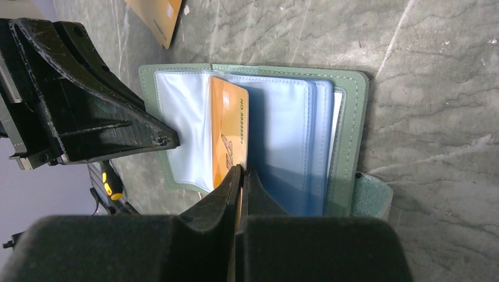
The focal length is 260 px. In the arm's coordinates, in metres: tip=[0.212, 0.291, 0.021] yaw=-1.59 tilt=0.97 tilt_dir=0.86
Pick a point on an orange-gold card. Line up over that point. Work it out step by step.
Orange-gold card: at (229, 95)
Where the gripper would land: (259, 166)
Gap right in the image ≈ -0.010 m
Gap up in the image ≈ 0.043 m
Image right, in the arm's axes = (cos(yaw), sin(yaw)) = (cos(-1.59), sin(-1.59)) = (-0.019, -1.000)
Image up, in the arm's axes = (-sin(yaw), cos(yaw)) = (1.000, -0.019)
Move = gap right × image right + gap up × image up = -0.010 × (-0.019, -1.000) + 0.043 × (1.000, -0.019) = (0.043, 0.009) m
Goal = tip + move = (0.212, 0.291) + (0.043, 0.009) = (0.255, 0.300) m
Length of the move = √(0.043² + 0.009²) = 0.044 m
Lined up before the move (within 0.02 m)? 0.044 ≥ 0.02, so no
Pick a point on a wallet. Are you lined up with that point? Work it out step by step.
Wallet: at (307, 101)
Where the gripper would land: (259, 166)
Gap right in the image ≈ 0.037 m
Gap up in the image ≈ 0.045 m
Image right, in the arm's axes = (cos(yaw), sin(yaw)) = (cos(-1.59), sin(-1.59)) = (-0.019, -1.000)
Image up, in the arm's axes = (-sin(yaw), cos(yaw)) = (1.000, -0.019)
Move = gap right × image right + gap up × image up = 0.037 × (-0.019, -1.000) + 0.045 × (1.000, -0.019) = (0.044, -0.038) m
Goal = tip + move = (0.212, 0.291) + (0.044, -0.038) = (0.256, 0.253) m
Length of the move = √(0.044² + (-0.038)²) = 0.058 m
Lined up (within 0.02 m)? 0.058 ≥ 0.02, so no
